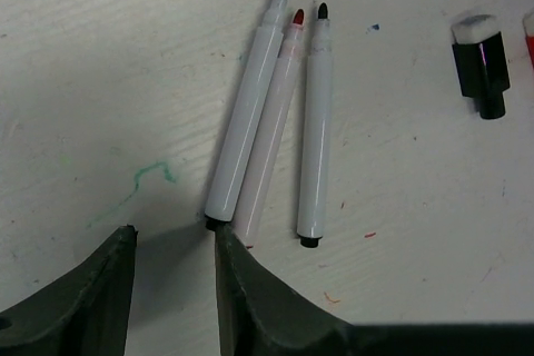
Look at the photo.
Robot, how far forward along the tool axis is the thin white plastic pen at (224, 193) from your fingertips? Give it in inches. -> 0.5
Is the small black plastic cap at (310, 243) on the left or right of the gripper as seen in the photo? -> right
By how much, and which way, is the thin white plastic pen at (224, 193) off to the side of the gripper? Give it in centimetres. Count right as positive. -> 1.5
